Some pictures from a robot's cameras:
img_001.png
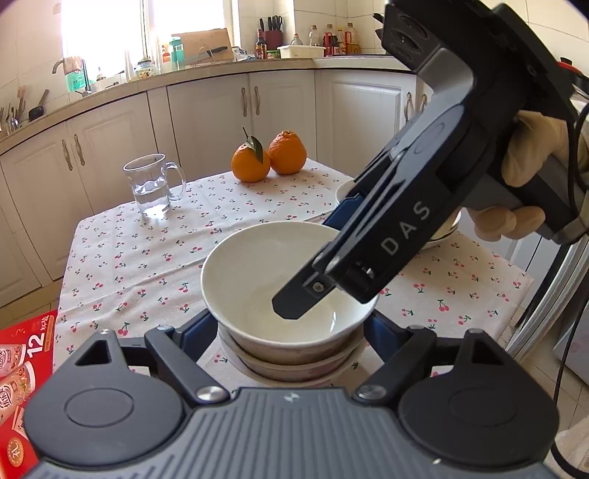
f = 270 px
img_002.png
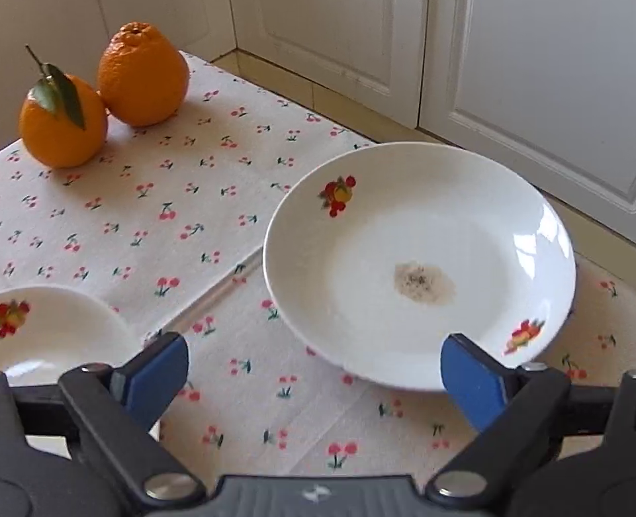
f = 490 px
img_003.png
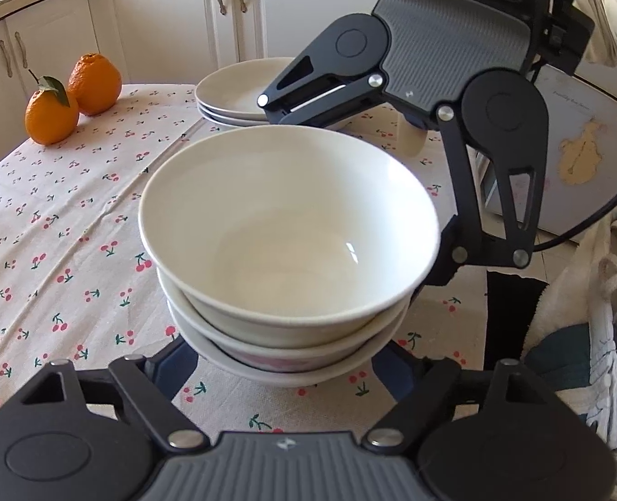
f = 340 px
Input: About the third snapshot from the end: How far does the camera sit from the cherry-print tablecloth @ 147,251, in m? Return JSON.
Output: {"estimate_m": 0.362}
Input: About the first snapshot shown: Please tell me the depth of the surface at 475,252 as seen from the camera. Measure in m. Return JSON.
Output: {"estimate_m": 0.324}
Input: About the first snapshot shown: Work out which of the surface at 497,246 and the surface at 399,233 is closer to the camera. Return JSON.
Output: {"estimate": "surface at 399,233"}
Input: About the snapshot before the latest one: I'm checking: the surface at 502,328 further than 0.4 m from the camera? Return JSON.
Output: {"estimate": false}
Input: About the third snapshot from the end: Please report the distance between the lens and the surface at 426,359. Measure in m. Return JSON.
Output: {"estimate_m": 0.077}
